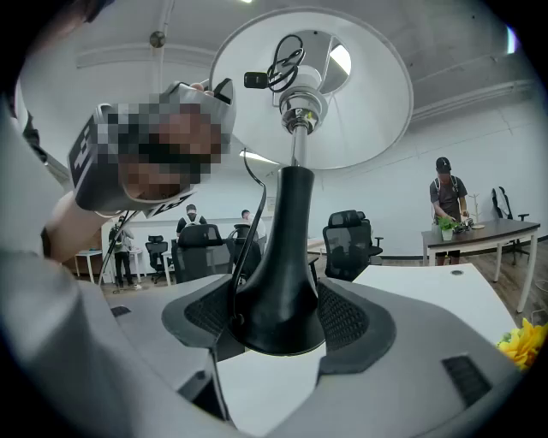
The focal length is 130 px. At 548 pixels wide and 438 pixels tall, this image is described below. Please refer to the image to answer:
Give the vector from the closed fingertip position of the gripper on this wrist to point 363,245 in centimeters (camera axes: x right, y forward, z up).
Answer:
(88.5, 102.9, -24.1)

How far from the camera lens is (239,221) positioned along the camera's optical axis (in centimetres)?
429.0

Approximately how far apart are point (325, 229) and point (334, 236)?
0.13m

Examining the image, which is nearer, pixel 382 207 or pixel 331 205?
pixel 382 207

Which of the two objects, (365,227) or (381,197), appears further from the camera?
(381,197)

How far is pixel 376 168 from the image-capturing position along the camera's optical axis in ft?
8.46

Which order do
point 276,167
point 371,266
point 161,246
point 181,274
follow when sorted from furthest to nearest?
point 276,167 → point 161,246 → point 181,274 → point 371,266

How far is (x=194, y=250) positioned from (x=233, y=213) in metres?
3.42

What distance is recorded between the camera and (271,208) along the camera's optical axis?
5.03m

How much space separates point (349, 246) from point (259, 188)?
404.9 centimetres

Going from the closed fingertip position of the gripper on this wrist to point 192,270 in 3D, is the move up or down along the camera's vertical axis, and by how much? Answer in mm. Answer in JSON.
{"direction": "down", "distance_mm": 368}

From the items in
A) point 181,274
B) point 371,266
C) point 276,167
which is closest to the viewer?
point 371,266

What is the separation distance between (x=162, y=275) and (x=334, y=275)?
358.2 cm

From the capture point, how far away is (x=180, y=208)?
130.67 inches

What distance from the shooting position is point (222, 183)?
160.02 inches

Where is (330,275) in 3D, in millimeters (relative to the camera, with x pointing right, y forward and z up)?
(611, 1293, -653)

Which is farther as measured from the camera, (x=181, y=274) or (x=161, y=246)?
(x=161, y=246)

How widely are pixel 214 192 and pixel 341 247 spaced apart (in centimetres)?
389.6

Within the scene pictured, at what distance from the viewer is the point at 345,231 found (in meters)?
1.30

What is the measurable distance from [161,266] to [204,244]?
2.63m

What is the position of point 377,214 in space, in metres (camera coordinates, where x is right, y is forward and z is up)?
(2.435, 2.646, 0.032)

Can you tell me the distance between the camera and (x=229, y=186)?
4202mm

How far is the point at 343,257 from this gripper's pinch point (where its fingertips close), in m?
1.42

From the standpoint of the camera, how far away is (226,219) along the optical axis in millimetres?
4062

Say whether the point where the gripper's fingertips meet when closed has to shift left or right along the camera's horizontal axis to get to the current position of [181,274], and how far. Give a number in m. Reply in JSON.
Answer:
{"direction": "left", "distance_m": 0.717}

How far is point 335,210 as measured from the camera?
3611mm

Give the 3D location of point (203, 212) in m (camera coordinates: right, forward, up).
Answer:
(-2.202, 3.692, 0.094)
